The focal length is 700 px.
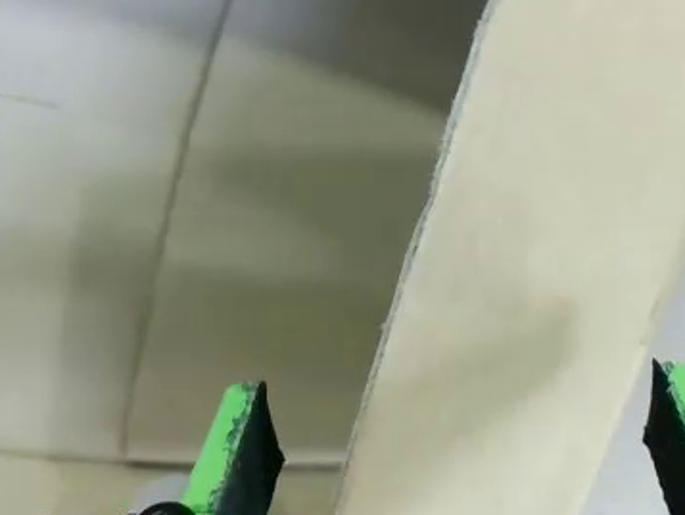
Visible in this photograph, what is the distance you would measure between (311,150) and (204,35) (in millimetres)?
52

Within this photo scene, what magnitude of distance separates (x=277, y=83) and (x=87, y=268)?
0.284 feet

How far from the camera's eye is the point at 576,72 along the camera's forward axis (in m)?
0.140

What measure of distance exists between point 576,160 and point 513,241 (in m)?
0.025

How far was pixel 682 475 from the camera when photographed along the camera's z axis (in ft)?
0.367

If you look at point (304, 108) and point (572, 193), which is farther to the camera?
point (304, 108)

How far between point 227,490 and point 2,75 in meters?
0.154

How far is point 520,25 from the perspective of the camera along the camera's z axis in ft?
0.414

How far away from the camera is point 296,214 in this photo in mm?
237

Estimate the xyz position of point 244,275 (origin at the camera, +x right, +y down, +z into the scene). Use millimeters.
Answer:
(-33, 6, 237)

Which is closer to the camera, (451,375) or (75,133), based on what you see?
(451,375)

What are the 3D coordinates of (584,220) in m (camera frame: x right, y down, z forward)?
(0.057, -0.009, 0.160)

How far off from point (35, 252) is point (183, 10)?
0.297ft

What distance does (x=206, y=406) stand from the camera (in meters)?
0.247

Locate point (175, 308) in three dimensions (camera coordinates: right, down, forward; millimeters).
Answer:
(-57, 17, 233)

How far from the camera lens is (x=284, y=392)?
10.03 inches

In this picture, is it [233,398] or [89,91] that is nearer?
[233,398]

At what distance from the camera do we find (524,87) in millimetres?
132

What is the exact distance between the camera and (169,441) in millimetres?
246

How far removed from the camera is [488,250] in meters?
0.141

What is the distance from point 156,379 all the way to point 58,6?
128mm
